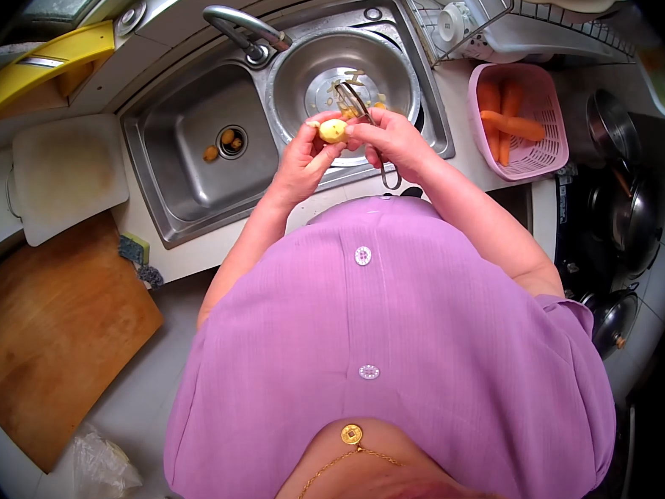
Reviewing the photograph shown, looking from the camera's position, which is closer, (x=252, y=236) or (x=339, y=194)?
(x=252, y=236)

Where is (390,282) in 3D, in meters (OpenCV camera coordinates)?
(0.044, 0.025, 0.194)

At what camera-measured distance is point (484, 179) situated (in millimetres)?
496

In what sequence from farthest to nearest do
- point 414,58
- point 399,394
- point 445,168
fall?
point 414,58
point 445,168
point 399,394

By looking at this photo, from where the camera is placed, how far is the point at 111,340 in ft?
1.648

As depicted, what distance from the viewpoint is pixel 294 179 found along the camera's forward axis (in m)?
0.308

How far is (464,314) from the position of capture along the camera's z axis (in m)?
0.157

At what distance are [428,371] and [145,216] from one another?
2.363 feet

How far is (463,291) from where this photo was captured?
6.28 inches

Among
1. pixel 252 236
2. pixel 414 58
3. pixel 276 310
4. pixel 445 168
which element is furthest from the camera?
pixel 414 58

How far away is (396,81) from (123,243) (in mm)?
820

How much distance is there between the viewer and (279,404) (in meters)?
0.159

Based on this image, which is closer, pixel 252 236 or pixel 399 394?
pixel 399 394

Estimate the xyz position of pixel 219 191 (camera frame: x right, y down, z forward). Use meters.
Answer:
(-0.341, -0.179, 0.721)

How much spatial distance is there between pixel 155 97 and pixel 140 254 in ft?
1.415

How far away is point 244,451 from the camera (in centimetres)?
13.2

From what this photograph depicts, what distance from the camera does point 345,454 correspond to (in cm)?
12.9

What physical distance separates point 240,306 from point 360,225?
0.123 meters

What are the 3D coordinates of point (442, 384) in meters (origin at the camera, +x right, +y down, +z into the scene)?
(0.076, 0.091, 0.148)

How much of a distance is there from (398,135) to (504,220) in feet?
0.541

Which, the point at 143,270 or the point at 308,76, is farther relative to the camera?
the point at 143,270

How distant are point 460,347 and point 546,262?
21.7 cm

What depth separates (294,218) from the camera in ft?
1.866
